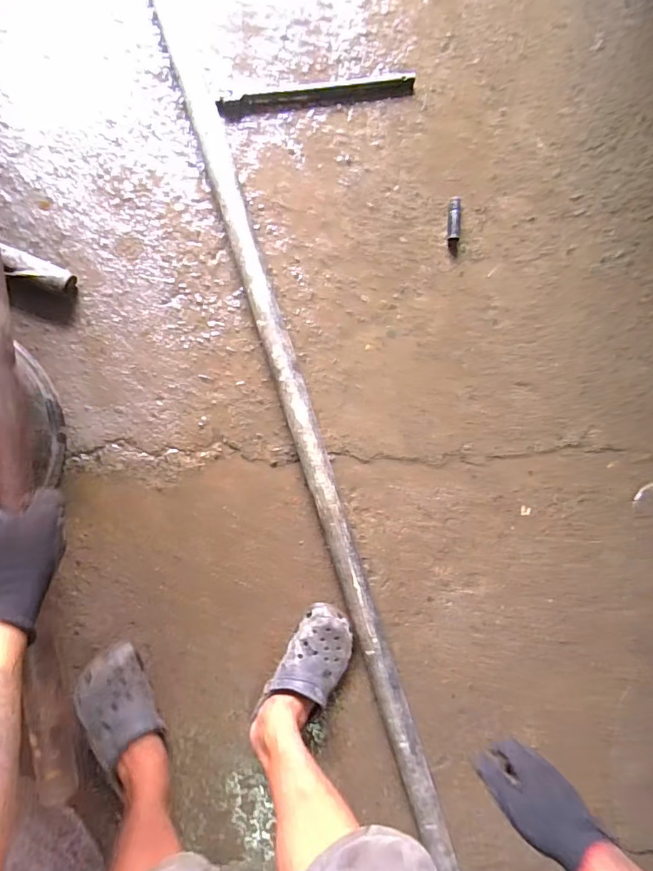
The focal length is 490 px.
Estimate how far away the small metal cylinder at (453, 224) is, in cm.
93.8
